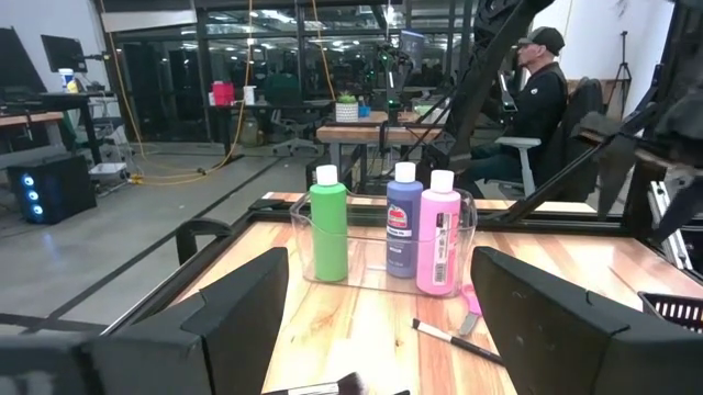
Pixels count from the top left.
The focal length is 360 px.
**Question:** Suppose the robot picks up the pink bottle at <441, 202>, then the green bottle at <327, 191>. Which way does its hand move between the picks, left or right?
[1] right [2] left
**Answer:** 2

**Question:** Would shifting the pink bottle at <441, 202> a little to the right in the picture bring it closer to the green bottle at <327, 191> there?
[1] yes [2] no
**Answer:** 2

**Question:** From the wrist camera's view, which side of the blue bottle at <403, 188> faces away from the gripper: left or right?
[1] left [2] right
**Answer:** 2

